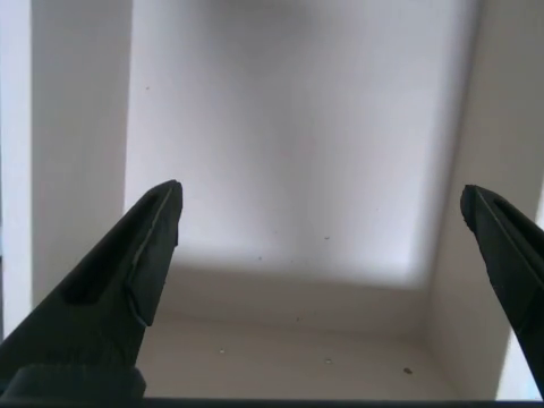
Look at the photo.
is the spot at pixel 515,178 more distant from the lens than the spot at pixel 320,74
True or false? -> False
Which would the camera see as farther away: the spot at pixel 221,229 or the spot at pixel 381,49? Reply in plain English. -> The spot at pixel 221,229 is the more distant one.
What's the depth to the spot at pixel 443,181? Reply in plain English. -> That's 0.358 meters.
